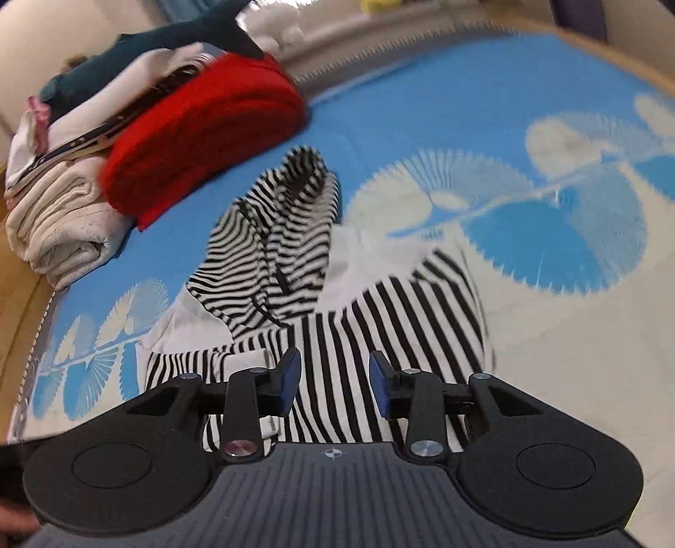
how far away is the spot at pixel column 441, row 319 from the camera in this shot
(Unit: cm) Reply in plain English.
The spot at pixel column 441, row 319 appears at a camera distance of 27.6 cm.
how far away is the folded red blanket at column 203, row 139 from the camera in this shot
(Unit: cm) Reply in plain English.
The folded red blanket at column 203, row 139 appears at a camera distance of 63.0 cm.
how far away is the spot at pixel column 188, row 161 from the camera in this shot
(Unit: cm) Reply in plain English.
The spot at pixel column 188, row 161 appears at a camera distance of 67.2 cm.
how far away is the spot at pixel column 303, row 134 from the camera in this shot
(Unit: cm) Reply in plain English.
The spot at pixel column 303, row 134 appears at a camera distance of 67.0 cm.
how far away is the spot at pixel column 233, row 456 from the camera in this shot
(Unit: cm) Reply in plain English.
The spot at pixel column 233, row 456 appears at a camera distance of 5.4 cm.
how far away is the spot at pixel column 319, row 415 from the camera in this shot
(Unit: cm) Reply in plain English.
The spot at pixel column 319, row 415 appears at a camera distance of 27.0 cm.
